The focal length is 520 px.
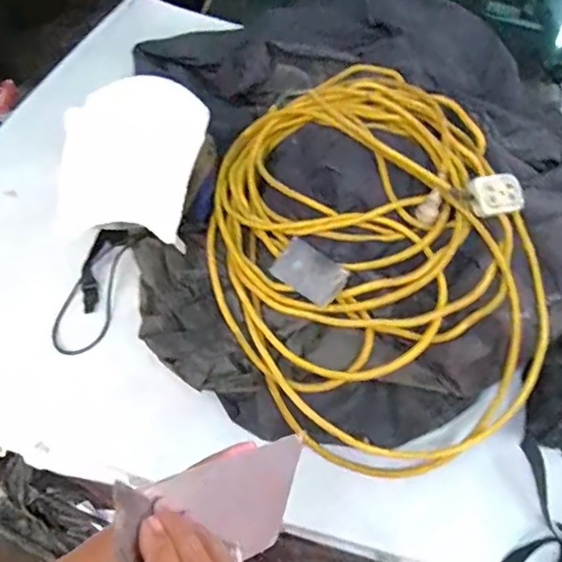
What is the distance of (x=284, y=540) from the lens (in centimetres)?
73.2

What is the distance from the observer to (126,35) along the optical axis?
1312 mm

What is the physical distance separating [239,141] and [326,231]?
27.2 centimetres

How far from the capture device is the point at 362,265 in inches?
30.95

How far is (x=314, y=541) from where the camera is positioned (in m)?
0.731

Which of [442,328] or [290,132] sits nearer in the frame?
[442,328]

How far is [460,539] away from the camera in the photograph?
761 millimetres

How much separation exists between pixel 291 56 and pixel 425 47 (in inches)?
11.57

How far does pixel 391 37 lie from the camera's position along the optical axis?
3.645 feet

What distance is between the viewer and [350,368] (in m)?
0.732

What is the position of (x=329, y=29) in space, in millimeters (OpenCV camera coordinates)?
(102, -528, 1101)

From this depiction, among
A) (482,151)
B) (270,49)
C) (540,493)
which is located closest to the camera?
(540,493)

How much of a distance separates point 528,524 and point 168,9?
4.601ft

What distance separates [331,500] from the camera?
82.9cm

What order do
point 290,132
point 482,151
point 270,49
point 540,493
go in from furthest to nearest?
point 270,49, point 290,132, point 482,151, point 540,493

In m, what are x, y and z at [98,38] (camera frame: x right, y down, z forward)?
(-0.474, -0.629, 1.359)

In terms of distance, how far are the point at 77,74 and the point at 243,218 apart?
0.696m

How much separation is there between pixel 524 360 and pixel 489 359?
0.061 metres

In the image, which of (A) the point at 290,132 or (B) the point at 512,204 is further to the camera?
(A) the point at 290,132

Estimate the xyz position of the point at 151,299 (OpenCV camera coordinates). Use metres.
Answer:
(-0.204, 0.030, 0.826)

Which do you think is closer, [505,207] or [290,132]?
[505,207]

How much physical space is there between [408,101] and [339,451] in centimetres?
58.9

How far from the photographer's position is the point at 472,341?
2.471 feet
